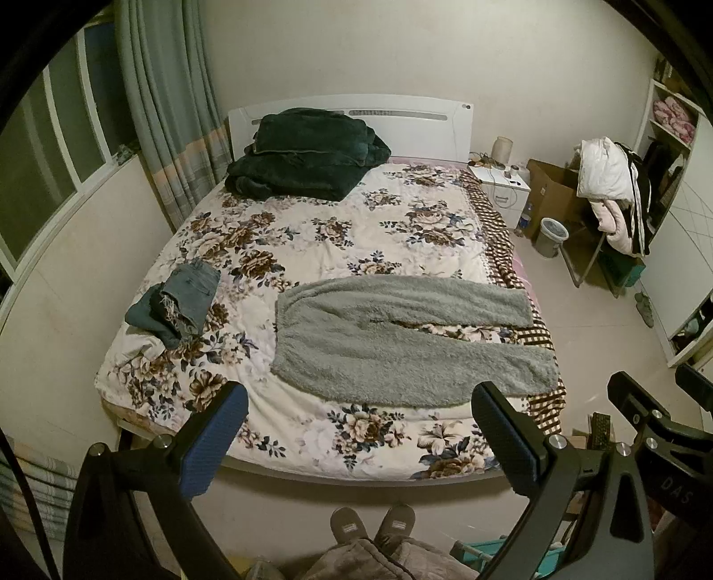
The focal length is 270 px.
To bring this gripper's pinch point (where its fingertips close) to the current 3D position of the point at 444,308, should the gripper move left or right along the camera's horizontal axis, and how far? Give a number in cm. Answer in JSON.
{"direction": "right", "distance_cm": 29.1}

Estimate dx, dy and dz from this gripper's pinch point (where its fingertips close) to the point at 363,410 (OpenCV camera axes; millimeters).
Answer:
(12, 269, 602)

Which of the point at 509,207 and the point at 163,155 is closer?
the point at 163,155

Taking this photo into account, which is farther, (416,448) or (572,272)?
(572,272)

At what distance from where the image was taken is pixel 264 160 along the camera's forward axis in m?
1.323

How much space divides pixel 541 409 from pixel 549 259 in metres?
1.631

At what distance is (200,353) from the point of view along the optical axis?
0.816 meters

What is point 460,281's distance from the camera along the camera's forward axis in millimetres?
987

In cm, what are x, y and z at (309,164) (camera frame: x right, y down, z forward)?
(-27.0, -75.0, 134.8)

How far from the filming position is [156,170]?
110.9 centimetres

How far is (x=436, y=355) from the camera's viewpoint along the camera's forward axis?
2.666 ft

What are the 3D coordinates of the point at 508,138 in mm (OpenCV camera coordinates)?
(1152, -1263, 1614)

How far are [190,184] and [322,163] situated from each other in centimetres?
92.8

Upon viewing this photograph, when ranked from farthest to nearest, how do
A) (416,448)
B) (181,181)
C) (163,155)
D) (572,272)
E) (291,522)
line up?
(572,272), (181,181), (163,155), (291,522), (416,448)

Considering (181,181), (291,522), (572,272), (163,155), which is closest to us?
(291,522)

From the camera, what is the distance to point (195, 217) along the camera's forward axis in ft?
4.295

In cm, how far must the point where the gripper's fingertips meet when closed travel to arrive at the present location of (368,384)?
66.3

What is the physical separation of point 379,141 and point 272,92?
885mm

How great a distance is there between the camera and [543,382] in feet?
2.291

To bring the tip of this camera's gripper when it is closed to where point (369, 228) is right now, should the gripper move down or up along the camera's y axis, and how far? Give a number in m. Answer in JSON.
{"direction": "up", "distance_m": 0.371}

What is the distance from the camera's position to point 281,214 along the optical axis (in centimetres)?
128.5

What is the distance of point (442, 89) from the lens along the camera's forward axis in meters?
1.431

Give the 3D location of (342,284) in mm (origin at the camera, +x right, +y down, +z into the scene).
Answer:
(-63, -65, 991)

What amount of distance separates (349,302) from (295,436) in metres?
0.473

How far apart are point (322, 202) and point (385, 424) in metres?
1.104

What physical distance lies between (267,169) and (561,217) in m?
2.153
